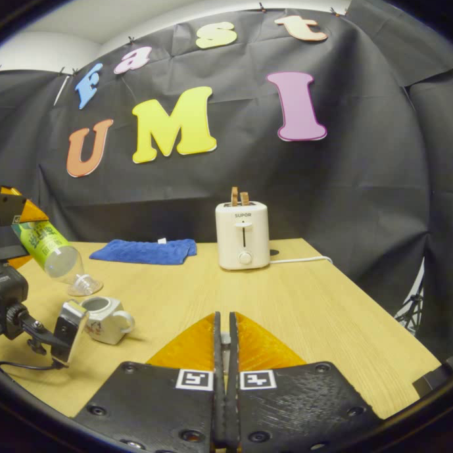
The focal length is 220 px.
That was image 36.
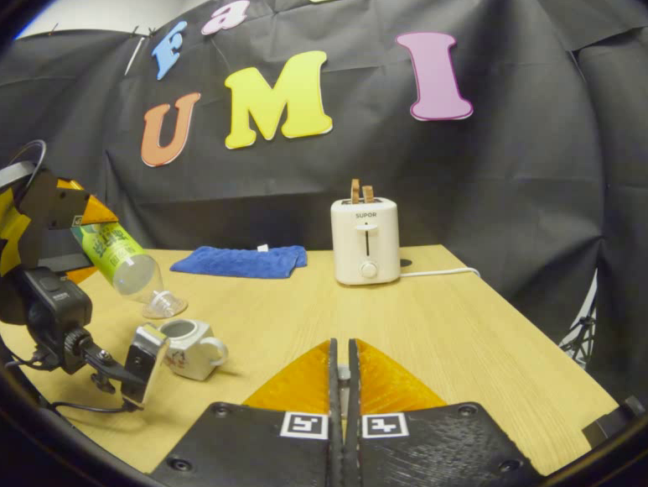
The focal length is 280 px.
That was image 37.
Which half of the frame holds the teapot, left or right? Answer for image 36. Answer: Left
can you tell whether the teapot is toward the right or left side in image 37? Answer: Left
